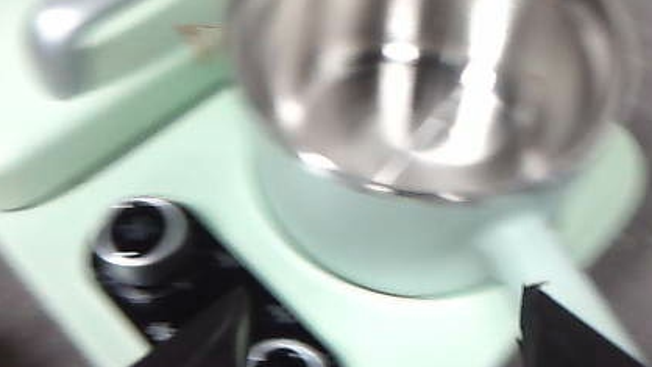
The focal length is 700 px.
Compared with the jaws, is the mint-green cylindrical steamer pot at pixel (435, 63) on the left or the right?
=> Right.
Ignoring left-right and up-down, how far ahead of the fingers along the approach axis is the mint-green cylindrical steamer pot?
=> About 222 millimetres.
